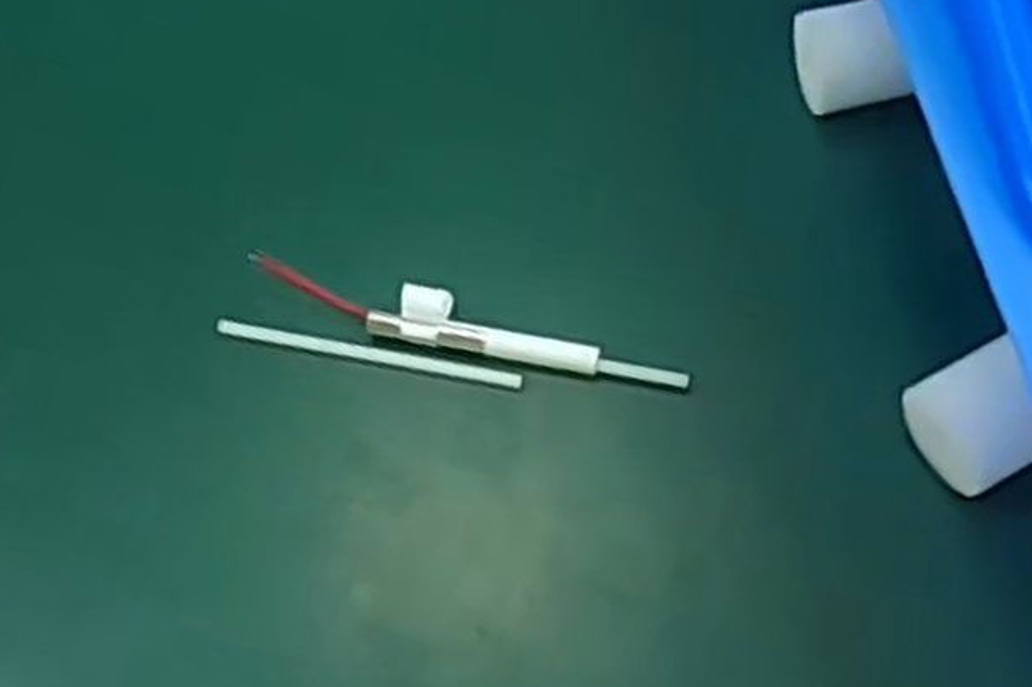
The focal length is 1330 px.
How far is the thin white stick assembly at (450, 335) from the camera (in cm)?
25.0
